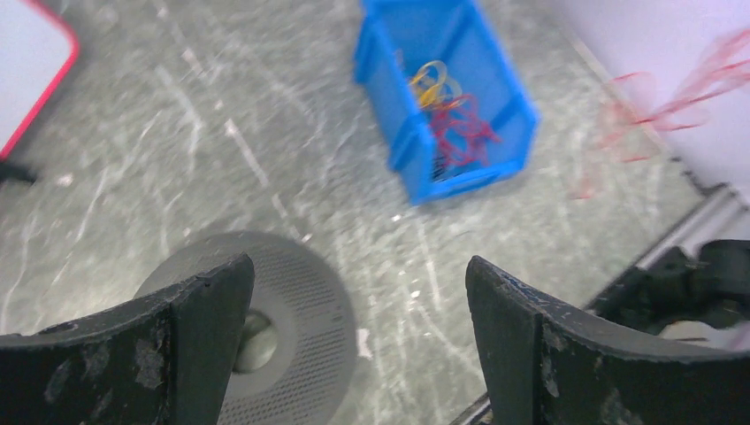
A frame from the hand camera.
Prompt: Which way across the photo must the whiteboard at (37,39) be dragged so that it reaches the blue bin at (417,31)? Answer right or left.
Response: right

Prompt: If the gripper travels 69 centimetres the way it's pointing, do its fingertips pass the point level with the blue bin at (417,31)?
Response: yes

